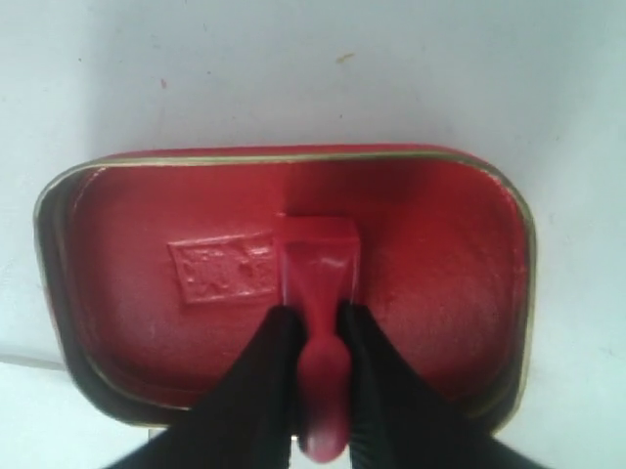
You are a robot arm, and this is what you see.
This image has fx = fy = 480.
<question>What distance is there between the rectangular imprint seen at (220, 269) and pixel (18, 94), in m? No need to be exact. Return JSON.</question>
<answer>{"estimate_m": 0.08}</answer>
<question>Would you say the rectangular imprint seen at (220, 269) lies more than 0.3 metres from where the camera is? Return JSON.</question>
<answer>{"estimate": false}</answer>
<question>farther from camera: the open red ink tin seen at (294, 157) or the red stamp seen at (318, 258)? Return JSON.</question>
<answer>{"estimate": "open red ink tin"}</answer>
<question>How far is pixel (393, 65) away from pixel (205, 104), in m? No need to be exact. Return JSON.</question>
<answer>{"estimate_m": 0.06}</answer>
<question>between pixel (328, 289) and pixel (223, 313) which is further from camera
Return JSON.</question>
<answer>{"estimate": "pixel (223, 313)"}</answer>
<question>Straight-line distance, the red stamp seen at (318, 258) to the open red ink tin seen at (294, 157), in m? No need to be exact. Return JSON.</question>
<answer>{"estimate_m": 0.03}</answer>
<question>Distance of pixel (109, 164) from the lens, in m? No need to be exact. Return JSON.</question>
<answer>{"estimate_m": 0.14}</answer>
